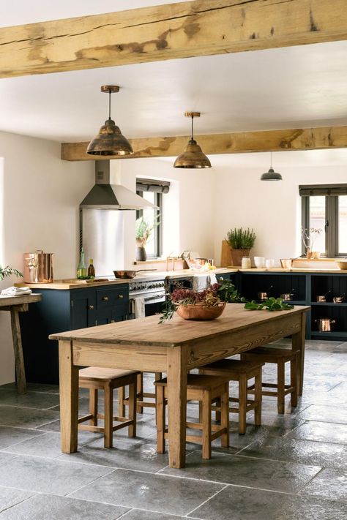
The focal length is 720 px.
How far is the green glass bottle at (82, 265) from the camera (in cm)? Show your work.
Edge pixels: (83, 247), (81, 279)
Real size ≈ 35.4 cm
Size in pixels = √((83 − 81)² + (279 − 247)²) = 32 px
Depth = focal length × real size ÷ size in pixels = 720 × 35.4 ÷ 32 = 796.5 cm
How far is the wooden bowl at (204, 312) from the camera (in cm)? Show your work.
Edge pixels: (176, 312), (224, 310)
Real size ≈ 35.3 cm
Size in pixels = √((224 − 176)² + (312 − 310)²) = 48 px
Depth = focal length × real size ÷ size in pixels = 720 × 35.3 ÷ 48 = 529.5 cm
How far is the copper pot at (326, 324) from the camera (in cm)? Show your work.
Edge pixels: (315, 323), (335, 323)
Real size ≈ 29.4 cm
Size in pixels = 335 − 315 = 20 px
Depth = focal length × real size ÷ size in pixels = 720 × 29.4 ÷ 20 = 1058.4 cm
